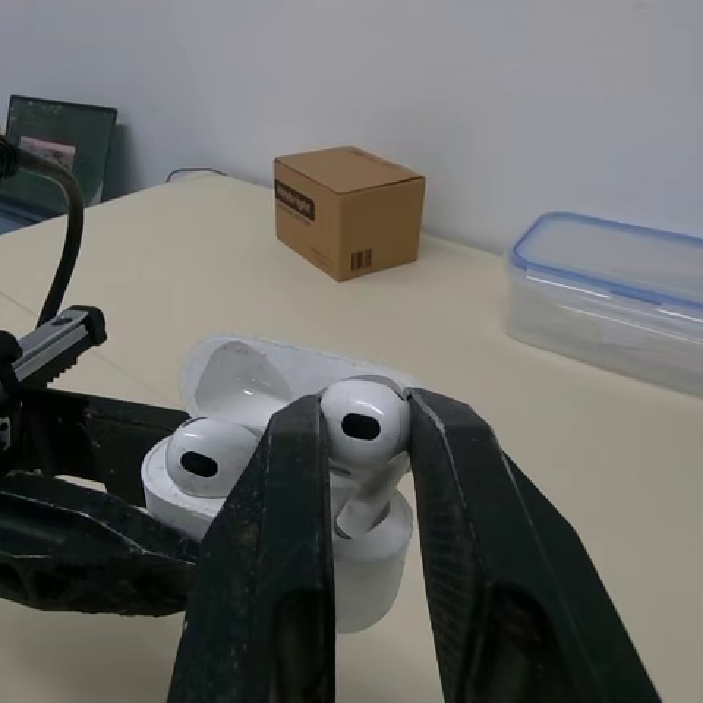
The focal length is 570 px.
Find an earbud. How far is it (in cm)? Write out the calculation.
Pixel: (210, 453)
Endpoints: (188, 492), (223, 422)
Span in pixels = √((223 - 188)² + (492 - 422)²) = 78 px
Physical span ≈ 1.4 cm
Depth = focal length × physical span / span in pixels = 570 × 1.4 / 78 = 10.2 cm
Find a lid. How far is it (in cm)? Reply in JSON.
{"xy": [347, 169], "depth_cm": 59.3}
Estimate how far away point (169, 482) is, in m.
0.102
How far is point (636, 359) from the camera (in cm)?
43.1
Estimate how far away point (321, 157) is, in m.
0.627
